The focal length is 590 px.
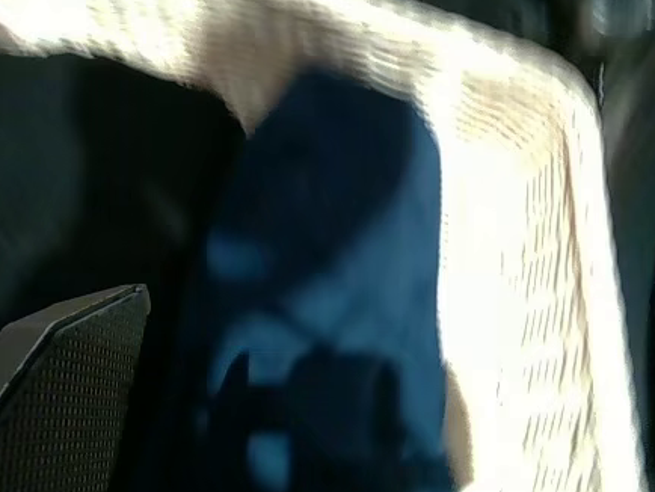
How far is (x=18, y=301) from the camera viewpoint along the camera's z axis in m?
0.224

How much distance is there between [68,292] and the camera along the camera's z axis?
22.7 cm

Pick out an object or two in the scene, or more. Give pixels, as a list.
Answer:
- navy garment (322, 279)

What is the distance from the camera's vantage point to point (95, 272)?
23.1 centimetres

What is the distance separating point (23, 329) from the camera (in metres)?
0.081

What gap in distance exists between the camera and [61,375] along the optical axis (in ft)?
0.259

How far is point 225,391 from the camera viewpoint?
243 mm
